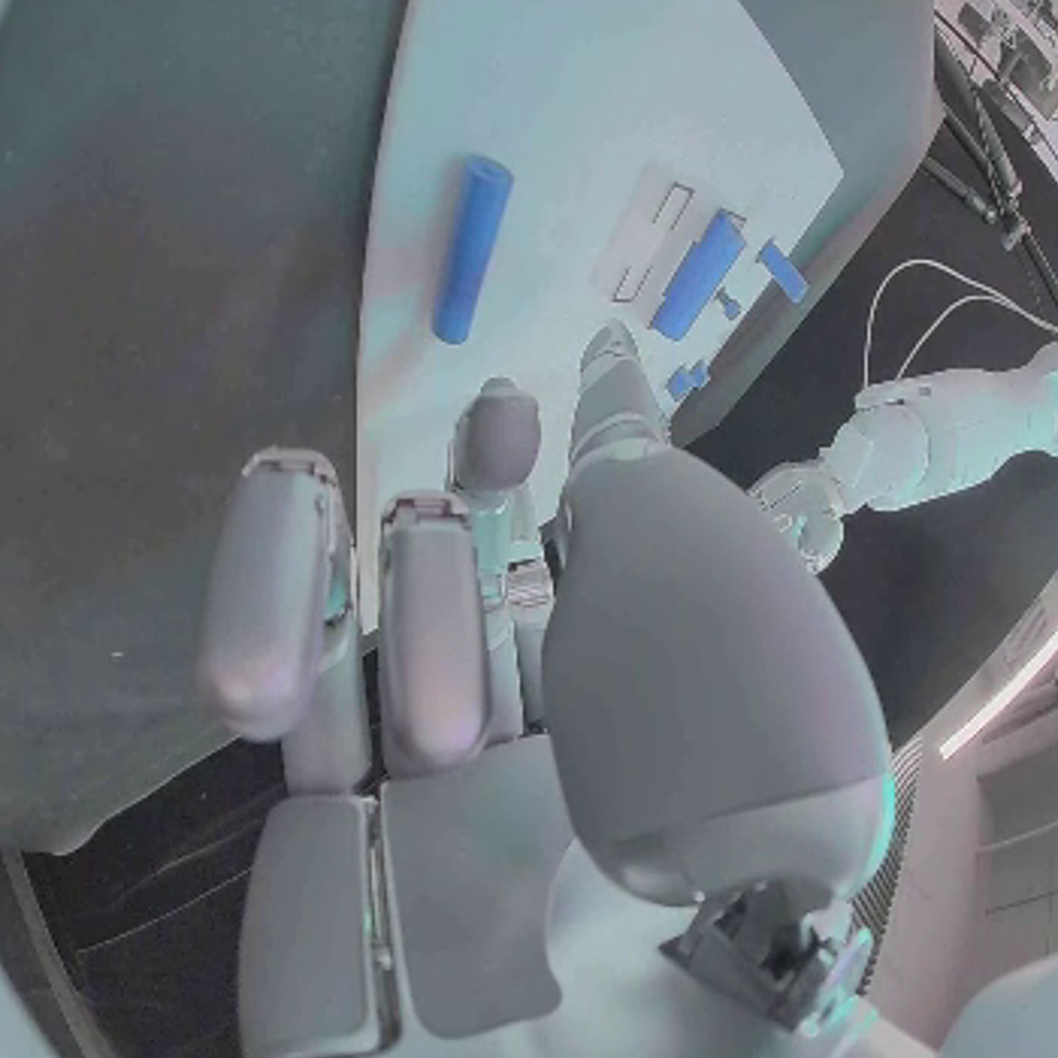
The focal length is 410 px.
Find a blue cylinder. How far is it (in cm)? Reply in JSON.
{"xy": [485, 188], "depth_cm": 9.5}
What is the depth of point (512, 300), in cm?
15.7
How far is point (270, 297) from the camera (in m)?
0.088
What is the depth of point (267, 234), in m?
0.076
